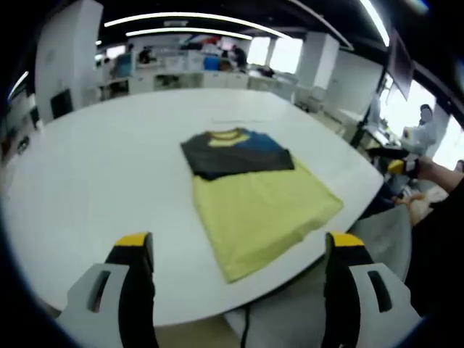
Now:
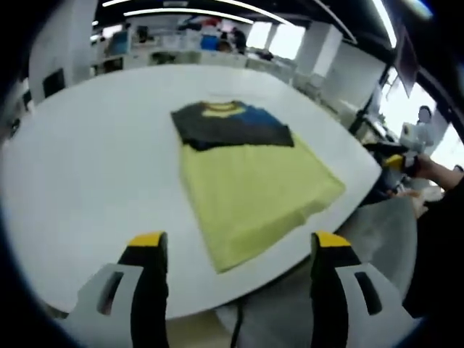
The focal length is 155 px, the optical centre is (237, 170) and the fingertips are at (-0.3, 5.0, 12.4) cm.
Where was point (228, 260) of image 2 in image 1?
[237, 272]
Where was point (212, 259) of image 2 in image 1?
[221, 272]
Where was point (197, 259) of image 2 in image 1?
[209, 272]
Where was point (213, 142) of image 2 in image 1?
[220, 172]
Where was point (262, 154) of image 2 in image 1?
[265, 179]
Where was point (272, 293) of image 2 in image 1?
[277, 300]
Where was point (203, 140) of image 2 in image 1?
[211, 171]
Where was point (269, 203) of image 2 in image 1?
[271, 224]
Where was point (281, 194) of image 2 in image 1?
[282, 215]
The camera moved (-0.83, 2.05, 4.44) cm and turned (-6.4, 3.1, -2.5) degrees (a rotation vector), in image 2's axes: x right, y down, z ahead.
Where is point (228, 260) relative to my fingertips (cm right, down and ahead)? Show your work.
In image 1: (237, 272)
Lens distortion: too large to triangulate
Depth ≈ 18.4 cm
Right of the camera ≈ -1.2 cm
Down from the camera ≈ 12.1 cm
Offset = (right, down, depth) - fingertips = (-1.2, 12.1, 18.4) - (-0.3, 5.0, 12.4) = (-0.9, 7.1, 6.0) cm
Would closing now pinch that exact spot? no
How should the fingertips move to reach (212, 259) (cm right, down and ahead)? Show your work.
In image 1: (221, 272)
Lens distortion: too large to triangulate
Depth ≈ 17.9 cm
Right of the camera ≈ -3.4 cm
Down from the camera ≈ 11.9 cm
Offset = (right, down, depth) - fingertips = (-3.4, 11.9, 17.9) - (-0.3, 5.0, 12.4) = (-3.1, 6.9, 5.5) cm
Would closing now pinch that exact spot? no
